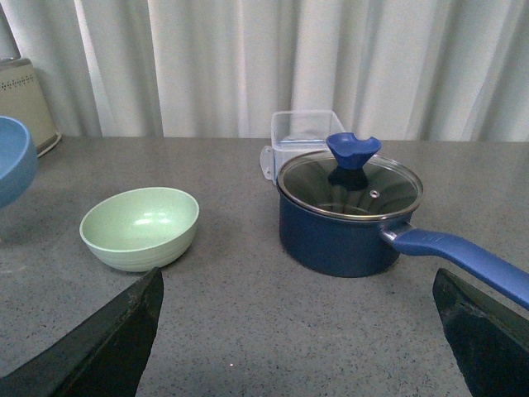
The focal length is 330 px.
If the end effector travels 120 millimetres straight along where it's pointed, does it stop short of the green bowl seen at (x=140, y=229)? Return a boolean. True
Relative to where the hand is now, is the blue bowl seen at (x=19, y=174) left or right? Left.
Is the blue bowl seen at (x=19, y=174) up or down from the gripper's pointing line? Down.
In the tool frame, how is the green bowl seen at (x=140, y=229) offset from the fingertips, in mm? 173 millimetres to the left, 179 millimetres down and 281 millimetres forward.
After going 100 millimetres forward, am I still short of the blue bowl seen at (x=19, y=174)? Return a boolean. True
